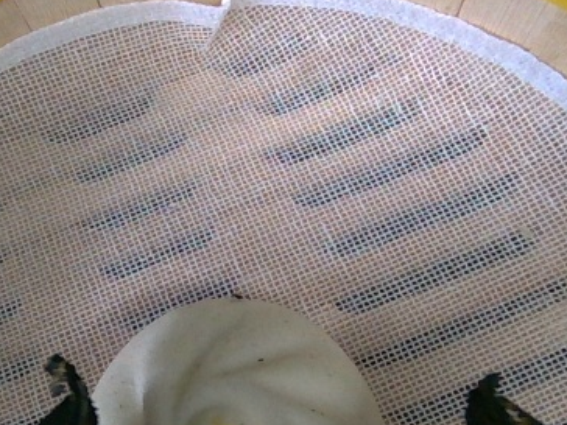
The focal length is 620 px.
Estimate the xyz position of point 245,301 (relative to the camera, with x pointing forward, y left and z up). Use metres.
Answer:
(0.118, 0.007, -0.017)

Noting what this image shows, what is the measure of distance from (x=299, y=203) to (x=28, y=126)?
0.071 m

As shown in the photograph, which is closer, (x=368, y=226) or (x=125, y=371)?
(x=125, y=371)

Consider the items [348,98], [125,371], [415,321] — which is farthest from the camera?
[348,98]

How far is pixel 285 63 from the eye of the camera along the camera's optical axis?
16.3cm

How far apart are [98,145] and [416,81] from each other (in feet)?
0.263

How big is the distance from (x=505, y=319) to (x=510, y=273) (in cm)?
1.1

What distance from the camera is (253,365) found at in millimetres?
105

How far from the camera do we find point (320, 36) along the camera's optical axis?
0.160 m

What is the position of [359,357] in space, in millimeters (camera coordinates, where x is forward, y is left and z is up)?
(136, -16, -32)

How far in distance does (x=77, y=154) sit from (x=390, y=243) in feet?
0.263

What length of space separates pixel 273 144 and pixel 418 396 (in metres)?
0.069

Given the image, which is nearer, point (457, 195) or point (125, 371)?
point (125, 371)

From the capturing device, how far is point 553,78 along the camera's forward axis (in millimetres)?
143

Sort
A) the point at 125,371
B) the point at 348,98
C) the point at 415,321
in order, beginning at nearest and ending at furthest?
the point at 125,371, the point at 415,321, the point at 348,98

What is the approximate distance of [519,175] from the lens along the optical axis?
0.493 ft

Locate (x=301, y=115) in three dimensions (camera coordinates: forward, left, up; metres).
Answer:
(0.161, -0.004, 0.024)

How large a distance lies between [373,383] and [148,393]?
53 millimetres

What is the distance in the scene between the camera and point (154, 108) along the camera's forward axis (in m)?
0.160

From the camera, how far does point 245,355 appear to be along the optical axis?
0.350 feet

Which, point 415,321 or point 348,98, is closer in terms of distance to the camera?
point 415,321

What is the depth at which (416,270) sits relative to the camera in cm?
14.5

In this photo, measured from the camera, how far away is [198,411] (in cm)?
9.9
